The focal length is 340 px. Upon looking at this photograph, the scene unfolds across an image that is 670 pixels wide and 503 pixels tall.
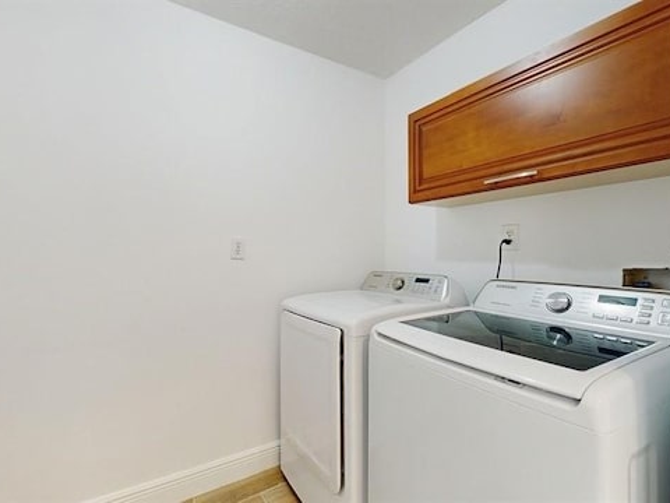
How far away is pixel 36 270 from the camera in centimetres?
123

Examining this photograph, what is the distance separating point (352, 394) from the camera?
3.85 feet

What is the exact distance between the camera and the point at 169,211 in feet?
4.90

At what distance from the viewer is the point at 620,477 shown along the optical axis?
603 millimetres

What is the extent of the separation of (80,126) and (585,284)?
6.88 ft

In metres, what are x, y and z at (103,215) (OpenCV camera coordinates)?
(-0.96, -0.15, 1.35)

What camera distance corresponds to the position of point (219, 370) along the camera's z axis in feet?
5.30

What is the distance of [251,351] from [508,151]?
1.44 m

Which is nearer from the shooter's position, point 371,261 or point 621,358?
point 621,358

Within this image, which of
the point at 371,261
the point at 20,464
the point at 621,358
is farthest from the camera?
the point at 371,261

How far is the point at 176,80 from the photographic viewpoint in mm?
1519

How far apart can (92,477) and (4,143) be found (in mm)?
1343

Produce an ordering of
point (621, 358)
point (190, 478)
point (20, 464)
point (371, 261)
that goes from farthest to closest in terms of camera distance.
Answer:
point (371, 261), point (190, 478), point (20, 464), point (621, 358)

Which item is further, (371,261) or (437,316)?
(371,261)

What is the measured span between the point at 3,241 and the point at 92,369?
587 mm

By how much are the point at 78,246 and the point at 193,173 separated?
56 centimetres

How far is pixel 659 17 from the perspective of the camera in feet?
3.06

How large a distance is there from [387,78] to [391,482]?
86.7 inches

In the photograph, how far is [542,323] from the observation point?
1185 mm

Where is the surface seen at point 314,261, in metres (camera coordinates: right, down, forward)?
(-0.12, 0.06, 1.92)

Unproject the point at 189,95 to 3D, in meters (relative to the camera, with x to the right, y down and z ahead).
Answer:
(-0.69, -0.73, 1.55)

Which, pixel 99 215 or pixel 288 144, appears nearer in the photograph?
pixel 99 215

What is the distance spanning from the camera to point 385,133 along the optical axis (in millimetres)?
2254
